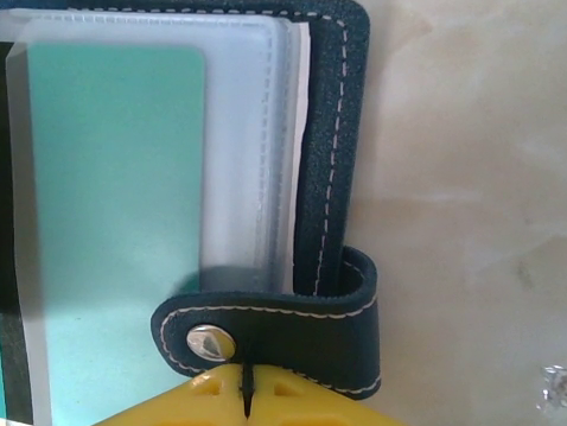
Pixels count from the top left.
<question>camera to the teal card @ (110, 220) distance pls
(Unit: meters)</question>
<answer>Roughly 0.088 meters.</answer>
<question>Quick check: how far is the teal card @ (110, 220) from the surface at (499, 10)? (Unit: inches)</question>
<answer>Roughly 3.0 inches.</answer>
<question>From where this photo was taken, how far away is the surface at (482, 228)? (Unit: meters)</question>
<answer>Roughly 0.083 meters.</answer>
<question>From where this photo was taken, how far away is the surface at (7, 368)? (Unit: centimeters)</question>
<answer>Roughly 10.2 centimeters.</answer>
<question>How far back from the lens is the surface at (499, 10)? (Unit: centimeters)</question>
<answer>Roughly 7.7 centimeters.</answer>
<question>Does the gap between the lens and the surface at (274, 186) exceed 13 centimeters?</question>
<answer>No.</answer>
